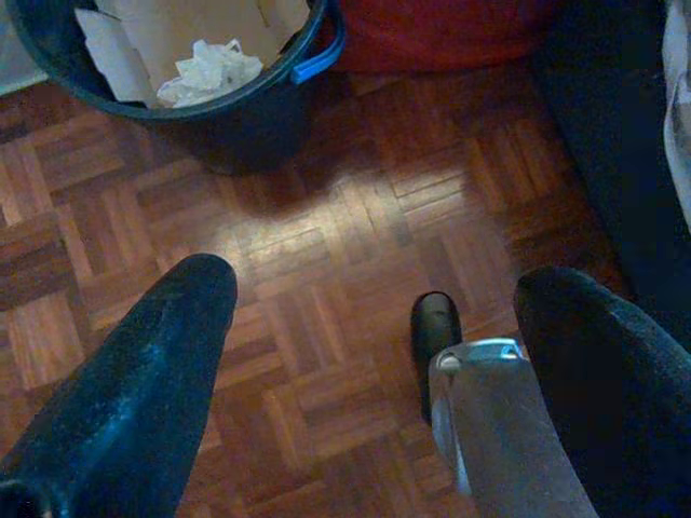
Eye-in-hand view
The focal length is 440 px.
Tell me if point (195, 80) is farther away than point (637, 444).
Yes.
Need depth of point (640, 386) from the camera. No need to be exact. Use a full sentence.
The distance from the camera to point (640, 386) comes out to 6 centimeters.
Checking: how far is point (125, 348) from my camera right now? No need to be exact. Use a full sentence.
The camera is separated from point (125, 348) by 6 centimeters.
